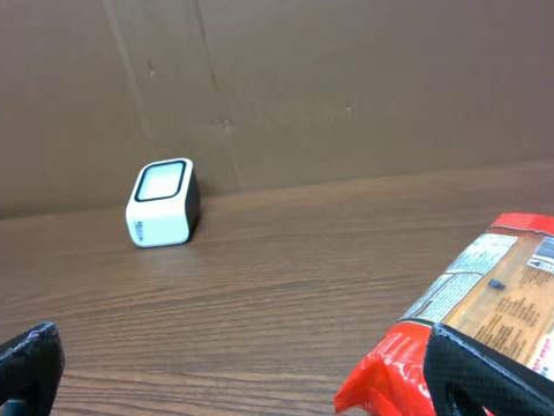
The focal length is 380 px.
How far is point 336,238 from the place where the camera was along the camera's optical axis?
1.562 ft

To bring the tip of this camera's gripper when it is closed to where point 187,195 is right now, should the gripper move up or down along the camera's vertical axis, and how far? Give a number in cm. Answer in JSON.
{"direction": "up", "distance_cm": 5.2}

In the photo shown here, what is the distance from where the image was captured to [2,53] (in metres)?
0.590

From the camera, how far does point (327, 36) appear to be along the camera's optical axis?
53.1 cm

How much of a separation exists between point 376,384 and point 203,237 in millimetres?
350

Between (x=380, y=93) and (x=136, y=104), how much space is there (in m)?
0.388

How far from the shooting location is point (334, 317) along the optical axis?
0.357m

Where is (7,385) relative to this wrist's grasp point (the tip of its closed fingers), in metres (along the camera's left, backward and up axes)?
(0.044, 0.025, -0.001)

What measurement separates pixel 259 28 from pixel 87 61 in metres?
0.288

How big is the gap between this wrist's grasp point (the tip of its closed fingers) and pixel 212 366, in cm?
25.5

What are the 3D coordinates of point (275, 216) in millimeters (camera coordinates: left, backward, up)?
(4, -557, -13)

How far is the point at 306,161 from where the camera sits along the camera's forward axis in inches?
24.57

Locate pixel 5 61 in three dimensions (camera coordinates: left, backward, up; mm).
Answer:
(467, -596, 252)

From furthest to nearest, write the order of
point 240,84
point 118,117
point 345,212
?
1. point 118,117
2. point 240,84
3. point 345,212

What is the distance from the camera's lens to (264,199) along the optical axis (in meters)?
0.618

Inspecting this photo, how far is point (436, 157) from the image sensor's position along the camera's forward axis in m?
0.600

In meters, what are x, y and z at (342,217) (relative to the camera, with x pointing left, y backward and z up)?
(-0.087, -0.521, -0.013)

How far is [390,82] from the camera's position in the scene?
55.4 centimetres

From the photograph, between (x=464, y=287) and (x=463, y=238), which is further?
(x=463, y=238)

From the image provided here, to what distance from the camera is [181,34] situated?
547 mm

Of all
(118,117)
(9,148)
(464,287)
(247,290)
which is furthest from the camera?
(9,148)

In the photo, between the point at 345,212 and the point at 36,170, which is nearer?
the point at 345,212

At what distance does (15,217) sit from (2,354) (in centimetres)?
85.7

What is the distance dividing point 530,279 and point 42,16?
0.711 meters

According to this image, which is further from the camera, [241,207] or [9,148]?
[9,148]

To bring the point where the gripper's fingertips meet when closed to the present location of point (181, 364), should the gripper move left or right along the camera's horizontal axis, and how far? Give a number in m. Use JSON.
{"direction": "left", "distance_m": 0.076}

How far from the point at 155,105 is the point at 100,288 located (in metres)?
0.310
